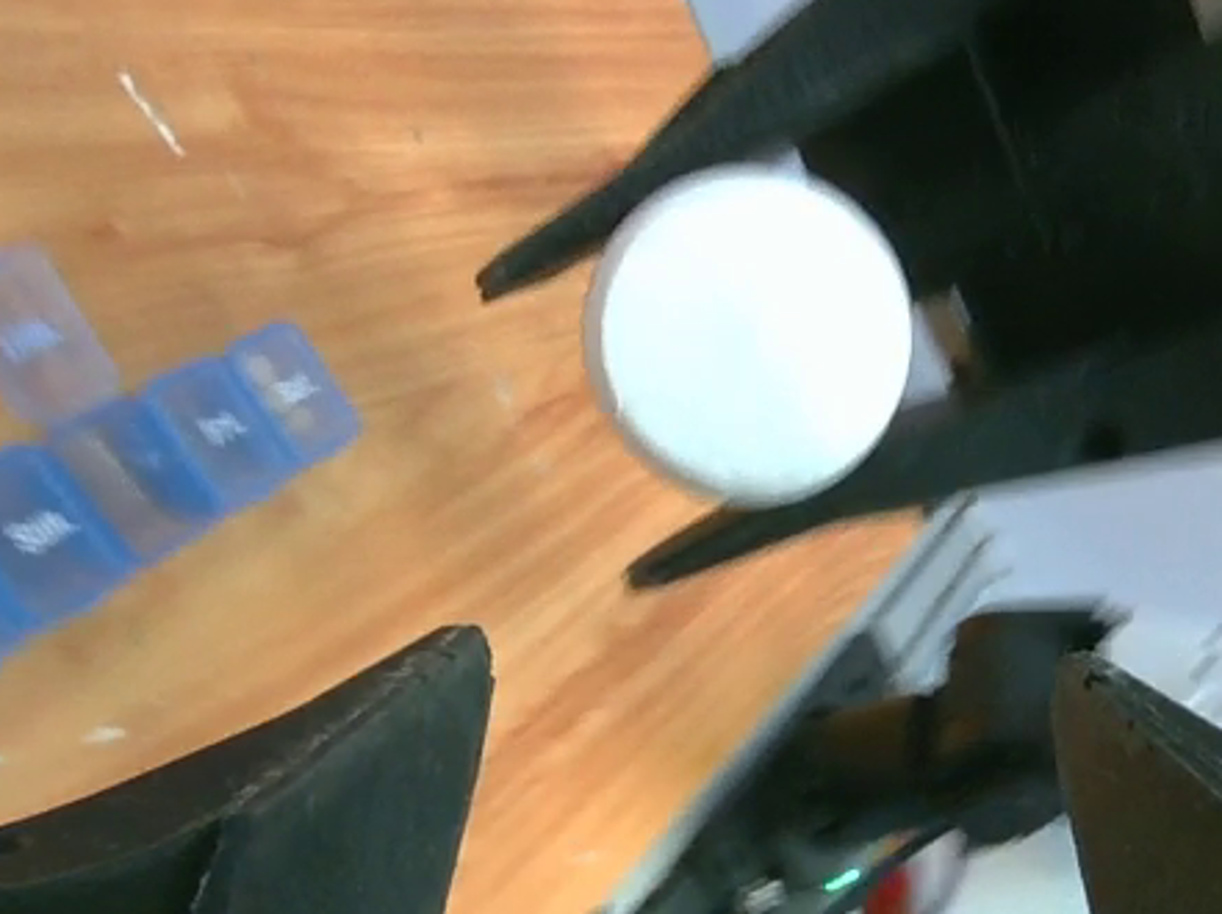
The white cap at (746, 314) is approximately 1.7 inches in width.
